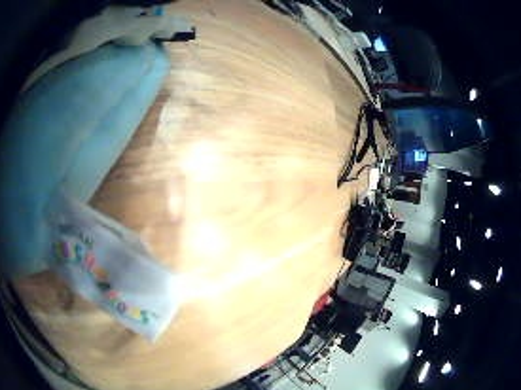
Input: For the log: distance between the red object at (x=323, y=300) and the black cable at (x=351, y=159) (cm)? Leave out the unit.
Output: 128.4
